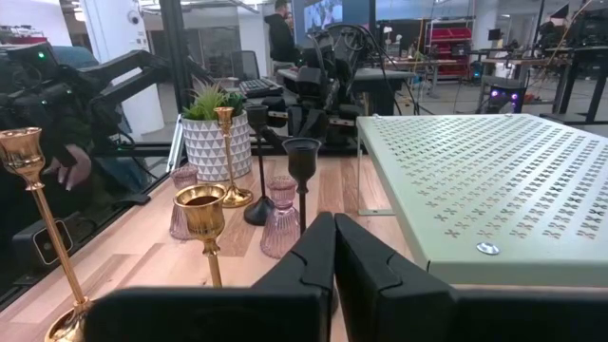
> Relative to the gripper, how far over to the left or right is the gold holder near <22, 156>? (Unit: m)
My estimate is 0.21 m left.
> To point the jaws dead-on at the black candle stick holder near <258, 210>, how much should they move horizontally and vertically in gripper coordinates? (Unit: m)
Move 0.08 m left and 0.17 m down.
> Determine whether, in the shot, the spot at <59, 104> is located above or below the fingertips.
In the shot, the spot at <59, 104> is above the fingertips.
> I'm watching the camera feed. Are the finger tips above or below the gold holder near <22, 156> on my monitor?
The finger tips appear below the gold holder near <22, 156> in the shot.
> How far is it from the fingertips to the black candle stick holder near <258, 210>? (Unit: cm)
37 cm.
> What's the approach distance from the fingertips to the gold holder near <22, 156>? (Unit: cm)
About 12 cm.
